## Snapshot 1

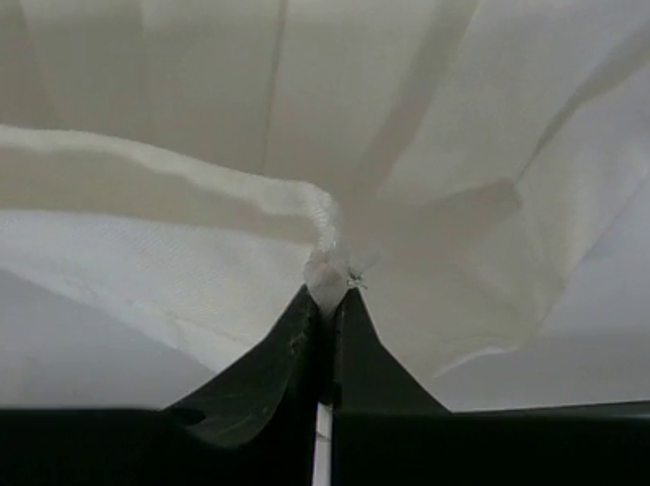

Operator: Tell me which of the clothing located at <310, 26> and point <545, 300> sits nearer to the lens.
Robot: Going with the clothing located at <310, 26>.
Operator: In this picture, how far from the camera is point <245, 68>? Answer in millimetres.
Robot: 275 mm.
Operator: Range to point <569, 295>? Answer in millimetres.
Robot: Roughly 301 mm from the viewpoint.
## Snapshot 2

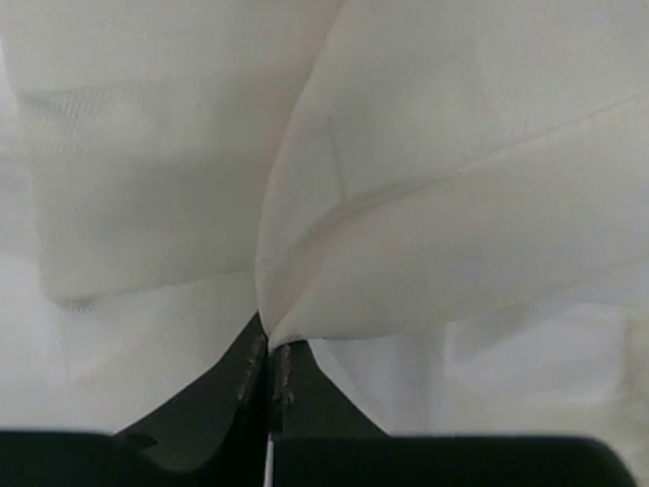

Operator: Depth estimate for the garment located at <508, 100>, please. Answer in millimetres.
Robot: I'd estimate 170 mm.
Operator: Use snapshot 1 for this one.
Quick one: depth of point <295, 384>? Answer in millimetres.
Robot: The camera is 90 mm from point <295, 384>.
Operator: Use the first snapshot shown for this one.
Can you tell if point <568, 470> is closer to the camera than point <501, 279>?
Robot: yep
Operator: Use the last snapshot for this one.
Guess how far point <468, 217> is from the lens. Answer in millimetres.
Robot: Looks like 175 mm.
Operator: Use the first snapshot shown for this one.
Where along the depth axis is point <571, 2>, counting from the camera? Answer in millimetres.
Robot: Close to 223 mm.
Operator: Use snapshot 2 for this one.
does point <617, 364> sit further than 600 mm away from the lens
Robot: nope
